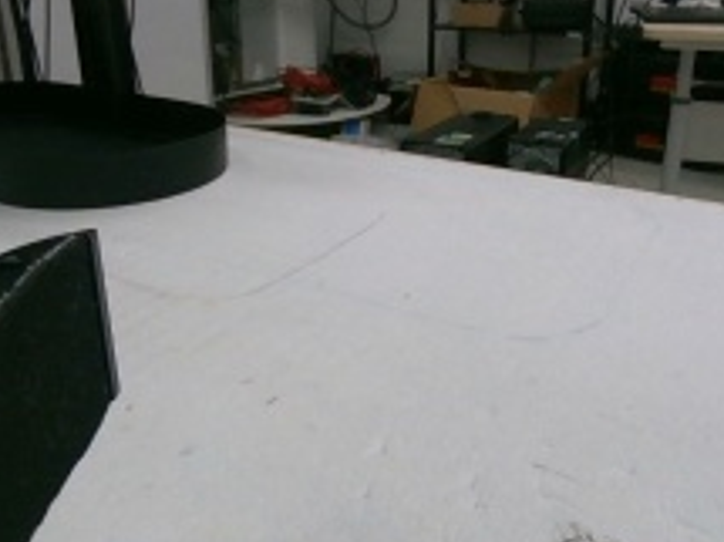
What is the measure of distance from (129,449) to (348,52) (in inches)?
135.40

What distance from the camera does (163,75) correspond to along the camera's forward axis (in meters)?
2.372

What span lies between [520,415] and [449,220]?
0.564ft

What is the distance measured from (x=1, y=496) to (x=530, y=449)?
0.168 meters

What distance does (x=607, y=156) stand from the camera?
2.771 m

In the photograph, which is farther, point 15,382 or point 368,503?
point 368,503

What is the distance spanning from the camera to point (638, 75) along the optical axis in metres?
2.664

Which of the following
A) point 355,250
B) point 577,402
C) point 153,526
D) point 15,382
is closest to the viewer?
point 15,382

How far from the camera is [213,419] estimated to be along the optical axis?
9.01 inches

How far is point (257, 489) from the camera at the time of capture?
0.655 feet

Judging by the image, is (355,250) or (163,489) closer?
(163,489)

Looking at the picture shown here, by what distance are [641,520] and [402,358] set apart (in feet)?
0.318

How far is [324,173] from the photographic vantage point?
467mm

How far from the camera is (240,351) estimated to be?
265mm

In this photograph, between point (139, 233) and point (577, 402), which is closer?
point (577, 402)

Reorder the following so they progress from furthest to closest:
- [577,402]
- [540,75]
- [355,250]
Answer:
[540,75] → [355,250] → [577,402]

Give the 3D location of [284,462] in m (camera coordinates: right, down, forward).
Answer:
(-0.022, 0.054, 0.210)

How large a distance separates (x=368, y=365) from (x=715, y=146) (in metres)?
1.779

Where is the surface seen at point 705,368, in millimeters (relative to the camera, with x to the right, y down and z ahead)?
(118, 33, 249)

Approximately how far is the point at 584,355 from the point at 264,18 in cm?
294.4

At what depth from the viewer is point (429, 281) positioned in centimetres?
31.8

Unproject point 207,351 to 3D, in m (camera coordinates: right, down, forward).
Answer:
(-0.055, 0.029, 0.265)

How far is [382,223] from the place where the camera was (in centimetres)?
38.1
